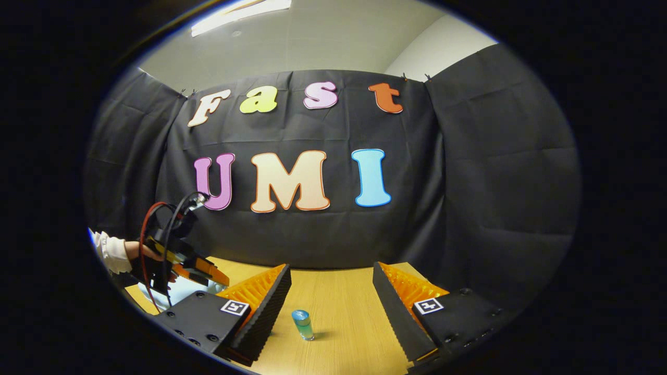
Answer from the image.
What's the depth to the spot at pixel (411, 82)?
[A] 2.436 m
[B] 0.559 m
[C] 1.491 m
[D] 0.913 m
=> D
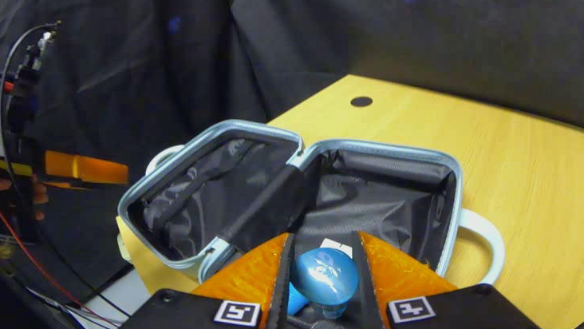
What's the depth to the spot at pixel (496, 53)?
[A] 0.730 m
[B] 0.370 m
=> B
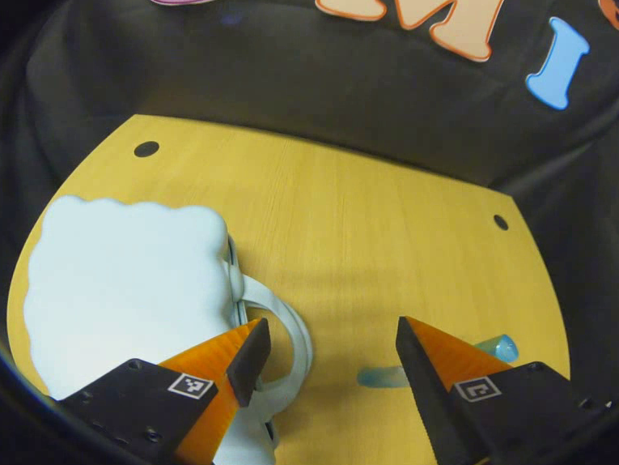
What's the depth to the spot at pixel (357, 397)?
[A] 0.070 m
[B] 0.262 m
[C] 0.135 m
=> B
